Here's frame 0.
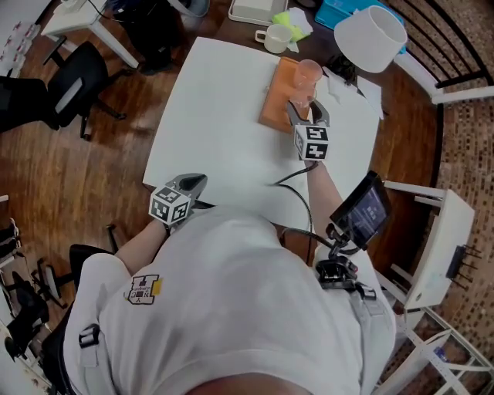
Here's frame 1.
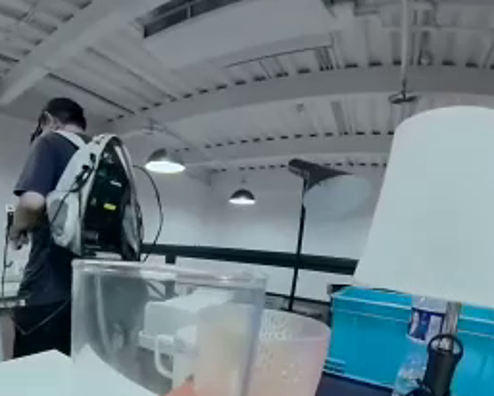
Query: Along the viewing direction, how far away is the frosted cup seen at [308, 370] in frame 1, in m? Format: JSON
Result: {"value_m": 0.14}
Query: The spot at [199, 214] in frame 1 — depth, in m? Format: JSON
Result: {"value_m": 5.36}
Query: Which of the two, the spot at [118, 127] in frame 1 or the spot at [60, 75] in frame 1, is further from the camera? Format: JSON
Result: {"value": "spot at [118, 127] in frame 1"}
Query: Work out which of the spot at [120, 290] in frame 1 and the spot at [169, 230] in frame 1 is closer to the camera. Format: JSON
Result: {"value": "spot at [120, 290] in frame 1"}
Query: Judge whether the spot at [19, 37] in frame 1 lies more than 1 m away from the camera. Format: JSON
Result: {"value": true}
